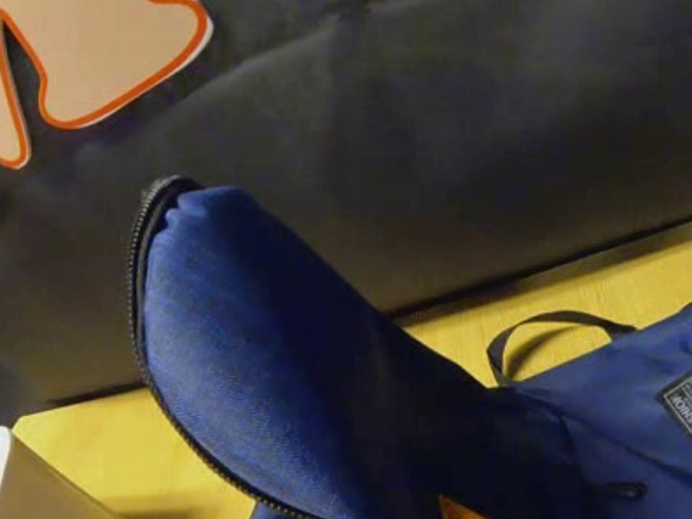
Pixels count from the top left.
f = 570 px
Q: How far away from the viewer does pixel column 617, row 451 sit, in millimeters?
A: 259 millimeters
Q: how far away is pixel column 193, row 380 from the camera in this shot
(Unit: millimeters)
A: 117 millimeters
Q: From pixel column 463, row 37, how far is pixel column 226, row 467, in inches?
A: 12.9 inches
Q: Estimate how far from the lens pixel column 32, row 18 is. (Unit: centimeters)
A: 32.1 centimeters
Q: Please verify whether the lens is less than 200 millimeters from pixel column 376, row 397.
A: yep
